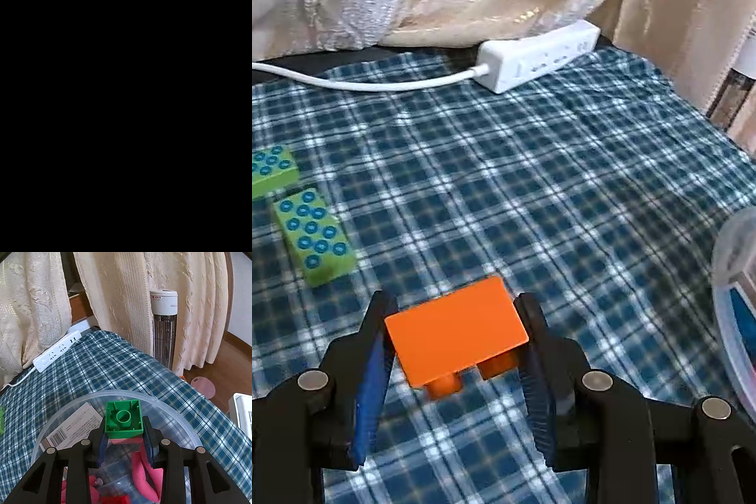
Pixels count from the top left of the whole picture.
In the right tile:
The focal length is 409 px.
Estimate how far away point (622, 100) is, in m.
0.402
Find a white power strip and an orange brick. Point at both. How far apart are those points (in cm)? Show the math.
White power strip: at (536, 62), depth ≈ 39.2 cm
Orange brick: at (454, 336), depth ≈ 9.5 cm
Difference across the image ≈ 18.9 cm
Depth difference = 39.2 - 9.5 = 29.7 cm
Straight-line distance = √(difference across the image² + depth difference²) = √(18.9² + 29.7²) = 35.2 cm
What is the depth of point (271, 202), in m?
0.257
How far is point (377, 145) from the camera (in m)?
0.307
